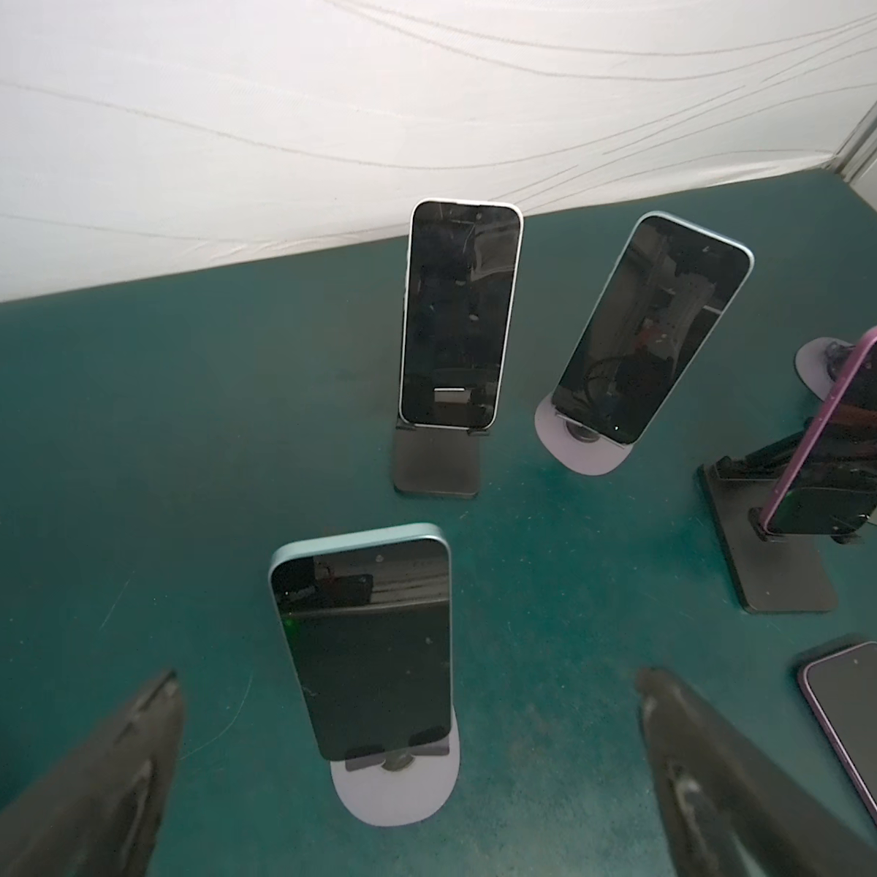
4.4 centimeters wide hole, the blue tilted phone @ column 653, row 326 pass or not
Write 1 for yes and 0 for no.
0
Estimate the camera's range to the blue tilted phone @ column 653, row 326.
roughly 32.5 centimeters
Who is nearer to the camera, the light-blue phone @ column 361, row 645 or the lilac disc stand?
the light-blue phone
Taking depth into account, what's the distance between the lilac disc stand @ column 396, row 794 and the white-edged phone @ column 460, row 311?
roughly 28.8 centimeters
